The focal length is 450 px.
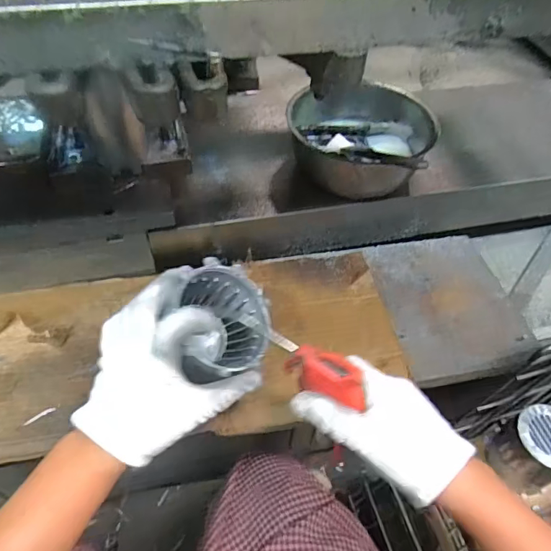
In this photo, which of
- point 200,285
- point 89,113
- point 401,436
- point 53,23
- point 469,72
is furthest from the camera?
point 469,72

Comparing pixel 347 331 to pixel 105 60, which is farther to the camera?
pixel 347 331

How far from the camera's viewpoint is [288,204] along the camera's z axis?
0.60m

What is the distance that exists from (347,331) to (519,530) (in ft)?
0.82

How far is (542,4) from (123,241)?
448 millimetres

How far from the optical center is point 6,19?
27.3cm

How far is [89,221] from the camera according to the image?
0.49 meters

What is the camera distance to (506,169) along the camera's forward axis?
0.65 m

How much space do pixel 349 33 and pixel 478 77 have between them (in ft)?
2.90

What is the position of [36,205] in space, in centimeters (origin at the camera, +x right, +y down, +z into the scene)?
(-25.3, -7.4, 47.8)

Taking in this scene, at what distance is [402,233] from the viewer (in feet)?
2.12

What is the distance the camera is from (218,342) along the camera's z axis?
0.43m

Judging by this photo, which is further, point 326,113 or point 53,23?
point 326,113

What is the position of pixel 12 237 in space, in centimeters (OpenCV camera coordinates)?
(-28.1, -4.1, 48.3)

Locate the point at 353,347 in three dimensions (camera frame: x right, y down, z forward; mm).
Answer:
(87, 80, 500)

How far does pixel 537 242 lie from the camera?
2.335 ft

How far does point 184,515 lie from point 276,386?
724 mm

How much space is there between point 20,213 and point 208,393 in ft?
0.95

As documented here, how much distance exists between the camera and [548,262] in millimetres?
693

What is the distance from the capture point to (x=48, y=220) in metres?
0.48

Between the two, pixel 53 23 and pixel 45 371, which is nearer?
pixel 53 23

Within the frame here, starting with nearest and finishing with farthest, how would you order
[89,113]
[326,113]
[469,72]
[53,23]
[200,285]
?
[53,23] → [200,285] → [89,113] → [326,113] → [469,72]

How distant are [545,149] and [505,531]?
593mm
